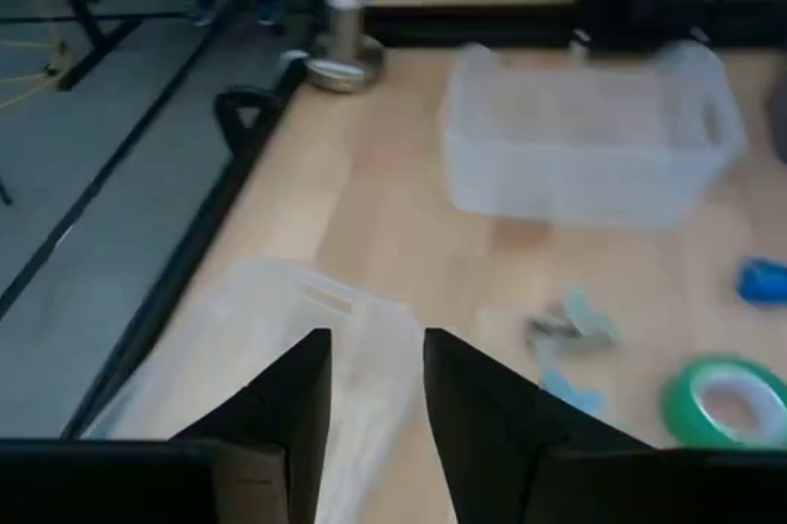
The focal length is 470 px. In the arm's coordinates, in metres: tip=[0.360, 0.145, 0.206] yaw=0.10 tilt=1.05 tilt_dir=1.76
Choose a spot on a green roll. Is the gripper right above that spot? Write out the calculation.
Green roll: at (725, 371)
Spot straight below the gripper: below the picture
Error right in the picture ≈ 0.193 m
Error up in the picture ≈ 0.074 m
Picture right, in the arm's axes = (cos(yaw), sin(yaw)) = (cos(0.10), sin(0.10)) = (0.995, 0.100)
Picture up, in the arm's axes = (-sin(yaw), cos(yaw)) = (-0.100, 0.995)
Move = error right · picture right + error up · picture up = 0.193 · (0.995, 0.100) + 0.074 · (-0.100, 0.995) = (0.185, 0.093) m
Target = tip + move = (0.360, 0.145) + (0.185, 0.093) = (0.545, 0.238) m
Length of the move = √(0.185² + 0.093²) = 0.207 m
Lined up (within 0.02 m)? 0.207 ≥ 0.02, so no
